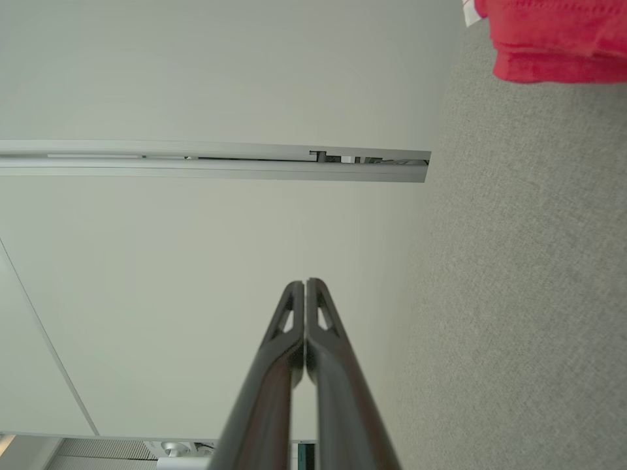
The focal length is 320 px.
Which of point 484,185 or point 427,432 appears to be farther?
point 427,432

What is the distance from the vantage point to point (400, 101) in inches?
24.90

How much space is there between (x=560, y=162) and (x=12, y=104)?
808 millimetres

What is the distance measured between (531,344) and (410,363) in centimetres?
24.5

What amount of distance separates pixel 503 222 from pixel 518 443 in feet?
0.459

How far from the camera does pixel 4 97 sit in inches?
22.11

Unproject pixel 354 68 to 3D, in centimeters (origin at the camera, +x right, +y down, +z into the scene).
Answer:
(7.3, -30.0, 60.6)

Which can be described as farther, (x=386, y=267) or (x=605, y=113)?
(x=386, y=267)

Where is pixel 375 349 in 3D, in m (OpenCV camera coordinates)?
(0.167, 0.311, 0.858)

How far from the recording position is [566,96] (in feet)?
0.588

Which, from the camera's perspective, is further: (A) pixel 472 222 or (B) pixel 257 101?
(B) pixel 257 101

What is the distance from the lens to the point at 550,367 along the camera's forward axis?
0.171 metres

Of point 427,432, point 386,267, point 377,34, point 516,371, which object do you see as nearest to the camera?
point 516,371

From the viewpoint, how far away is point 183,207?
2.160 feet

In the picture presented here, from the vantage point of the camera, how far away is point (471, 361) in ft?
0.802

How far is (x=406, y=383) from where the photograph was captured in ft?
1.398

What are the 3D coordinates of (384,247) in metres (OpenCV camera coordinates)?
(0.161, 0.028, 0.742)

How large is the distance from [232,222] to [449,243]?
0.477 metres

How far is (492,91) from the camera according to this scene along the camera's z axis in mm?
256

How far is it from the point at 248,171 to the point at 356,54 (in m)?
0.285

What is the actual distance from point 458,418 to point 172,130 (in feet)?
2.033

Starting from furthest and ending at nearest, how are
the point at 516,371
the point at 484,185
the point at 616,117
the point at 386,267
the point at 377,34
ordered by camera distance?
the point at 386,267 > the point at 377,34 > the point at 484,185 > the point at 516,371 > the point at 616,117

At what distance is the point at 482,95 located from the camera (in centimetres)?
27.0
